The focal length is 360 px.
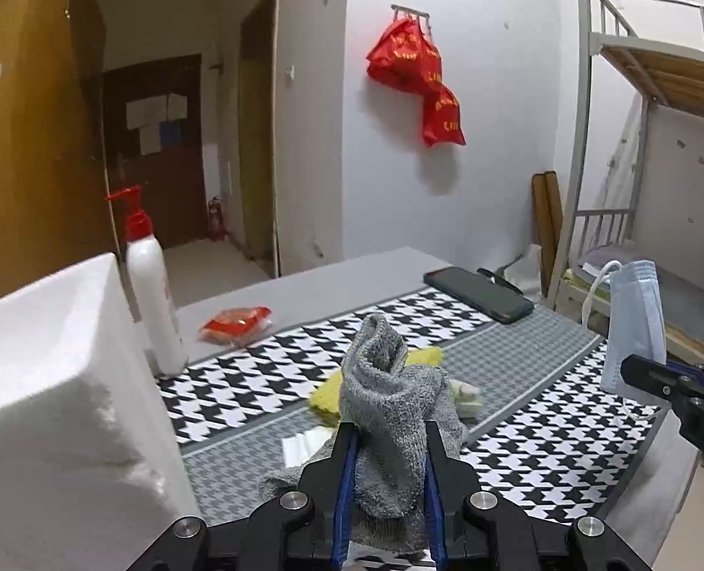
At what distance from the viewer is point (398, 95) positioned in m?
1.342

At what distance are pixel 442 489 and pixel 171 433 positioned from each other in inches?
9.67

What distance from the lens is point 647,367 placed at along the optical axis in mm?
146

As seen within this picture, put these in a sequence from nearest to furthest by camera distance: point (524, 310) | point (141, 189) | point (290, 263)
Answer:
1. point (524, 310)
2. point (290, 263)
3. point (141, 189)

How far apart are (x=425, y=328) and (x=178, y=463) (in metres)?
0.309

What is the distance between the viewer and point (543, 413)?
0.274 metres

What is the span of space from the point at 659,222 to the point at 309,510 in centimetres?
232.9

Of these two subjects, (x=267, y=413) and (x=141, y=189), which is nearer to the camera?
(x=267, y=413)

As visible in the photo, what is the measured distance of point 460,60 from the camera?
55.44 inches

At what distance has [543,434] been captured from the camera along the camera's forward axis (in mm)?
251

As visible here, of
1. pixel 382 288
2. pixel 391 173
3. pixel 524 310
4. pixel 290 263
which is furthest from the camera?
pixel 290 263

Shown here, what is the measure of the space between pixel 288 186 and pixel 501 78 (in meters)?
1.301

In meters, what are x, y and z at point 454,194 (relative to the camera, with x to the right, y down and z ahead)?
(0.501, -0.470, 1.694)

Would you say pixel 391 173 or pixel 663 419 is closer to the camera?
pixel 663 419

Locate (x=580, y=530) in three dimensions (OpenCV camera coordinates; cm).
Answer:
(4.7, 4.9, 4.9)

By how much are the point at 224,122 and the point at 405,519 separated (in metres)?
3.431

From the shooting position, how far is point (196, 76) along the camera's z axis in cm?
294.1

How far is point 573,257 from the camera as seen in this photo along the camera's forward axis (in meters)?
1.381

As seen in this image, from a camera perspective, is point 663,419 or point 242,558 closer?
point 242,558

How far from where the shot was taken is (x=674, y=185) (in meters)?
1.353

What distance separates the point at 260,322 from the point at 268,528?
0.358m

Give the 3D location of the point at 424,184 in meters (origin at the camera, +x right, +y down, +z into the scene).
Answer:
(0.325, -0.473, 1.581)

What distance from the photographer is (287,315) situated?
1.494 feet
